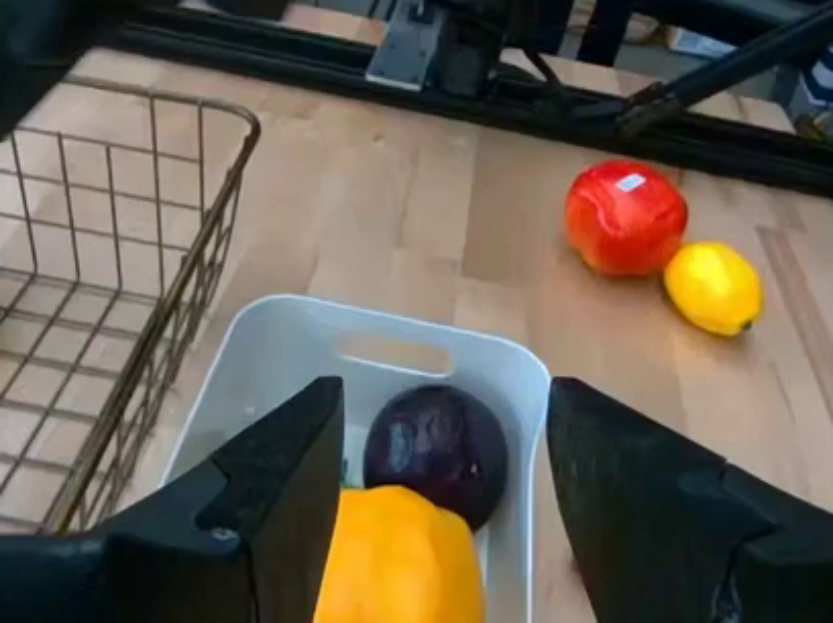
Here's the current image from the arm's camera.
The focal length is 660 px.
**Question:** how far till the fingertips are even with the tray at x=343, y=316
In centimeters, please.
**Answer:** Approx. 17.8 cm.

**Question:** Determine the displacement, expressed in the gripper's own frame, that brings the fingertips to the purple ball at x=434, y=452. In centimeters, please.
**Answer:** Right 0.7 cm, down 10.0 cm, forward 13.6 cm.

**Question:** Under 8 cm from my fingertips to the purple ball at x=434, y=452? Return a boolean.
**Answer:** False

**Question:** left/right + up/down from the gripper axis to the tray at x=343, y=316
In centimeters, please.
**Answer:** Left 3.2 cm, down 5.6 cm.

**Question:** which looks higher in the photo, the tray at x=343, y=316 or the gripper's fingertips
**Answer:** The tray at x=343, y=316.

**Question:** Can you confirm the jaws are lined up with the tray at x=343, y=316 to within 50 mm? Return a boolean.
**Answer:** False

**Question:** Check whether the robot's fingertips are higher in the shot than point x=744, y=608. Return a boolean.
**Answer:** True.

